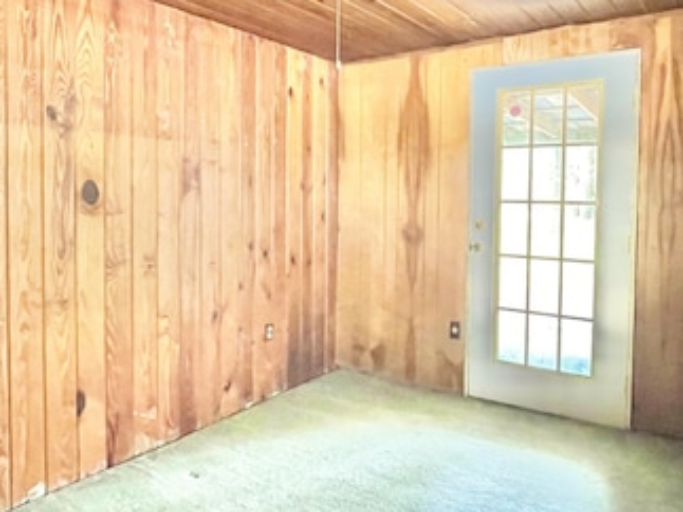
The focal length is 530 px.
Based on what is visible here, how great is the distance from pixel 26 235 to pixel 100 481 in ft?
3.58

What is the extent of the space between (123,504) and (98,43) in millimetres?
1920

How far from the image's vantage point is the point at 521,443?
2630 mm

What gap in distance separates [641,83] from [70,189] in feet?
9.00

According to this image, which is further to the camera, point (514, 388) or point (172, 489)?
point (514, 388)

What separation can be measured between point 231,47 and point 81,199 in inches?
45.9

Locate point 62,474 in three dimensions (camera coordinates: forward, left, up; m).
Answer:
(2.41, 1.14, -0.89)

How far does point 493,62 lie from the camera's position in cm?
295

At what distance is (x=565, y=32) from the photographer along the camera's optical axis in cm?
269

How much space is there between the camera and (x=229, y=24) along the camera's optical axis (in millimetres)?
2829

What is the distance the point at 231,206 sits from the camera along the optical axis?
303 centimetres

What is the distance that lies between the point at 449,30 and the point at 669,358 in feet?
6.83

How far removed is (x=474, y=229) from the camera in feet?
10.2

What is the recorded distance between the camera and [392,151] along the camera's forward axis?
3423 millimetres

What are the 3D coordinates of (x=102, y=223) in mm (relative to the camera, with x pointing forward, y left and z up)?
(2461, 1042, 165)

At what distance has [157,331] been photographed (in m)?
2.72

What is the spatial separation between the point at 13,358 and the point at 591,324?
266 centimetres

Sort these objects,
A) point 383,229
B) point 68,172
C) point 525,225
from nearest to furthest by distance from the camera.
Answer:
point 68,172, point 525,225, point 383,229

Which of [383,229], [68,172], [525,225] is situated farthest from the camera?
[383,229]

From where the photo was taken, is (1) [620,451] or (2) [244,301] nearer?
(1) [620,451]

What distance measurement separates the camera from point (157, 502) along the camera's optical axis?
2.28 metres

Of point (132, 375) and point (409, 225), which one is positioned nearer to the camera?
point (132, 375)

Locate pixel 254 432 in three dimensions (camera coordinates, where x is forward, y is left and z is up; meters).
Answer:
(2.89, 0.42, -0.90)
